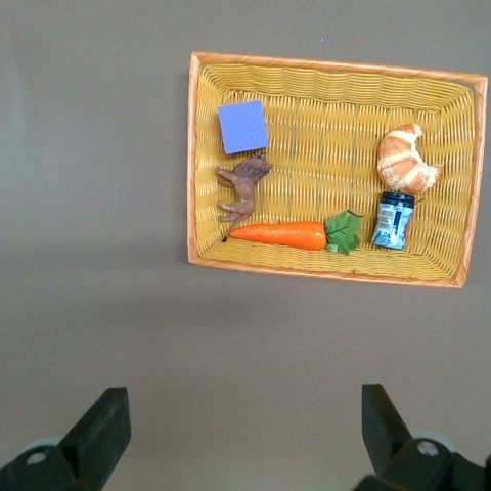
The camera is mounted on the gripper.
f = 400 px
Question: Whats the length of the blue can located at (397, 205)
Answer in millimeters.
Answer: 76

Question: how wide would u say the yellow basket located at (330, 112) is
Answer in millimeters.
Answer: 393

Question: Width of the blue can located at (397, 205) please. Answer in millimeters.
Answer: 44

